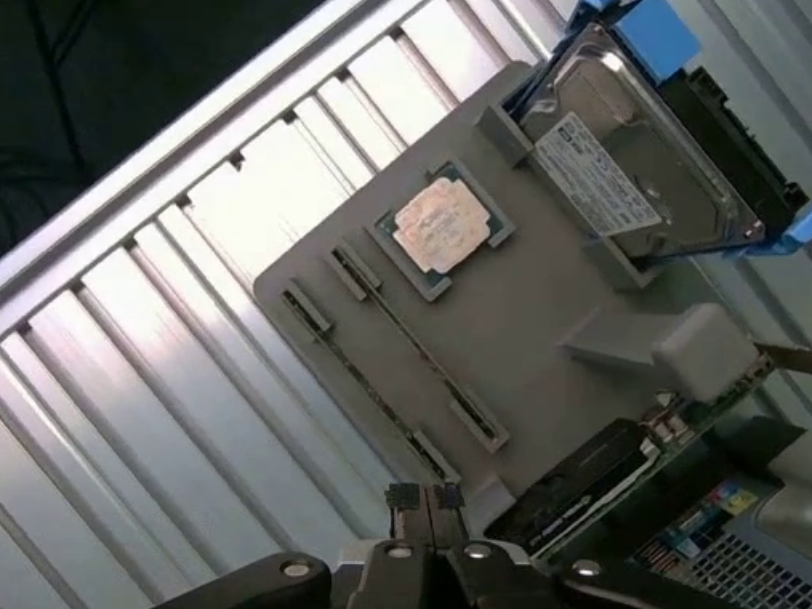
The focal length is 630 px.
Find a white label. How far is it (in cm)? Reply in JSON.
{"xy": [574, 157], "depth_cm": 29.8}
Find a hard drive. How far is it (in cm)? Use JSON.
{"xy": [659, 170], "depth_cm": 24.4}
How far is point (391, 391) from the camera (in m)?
0.362
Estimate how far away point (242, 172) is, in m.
0.374
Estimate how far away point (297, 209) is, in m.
0.371
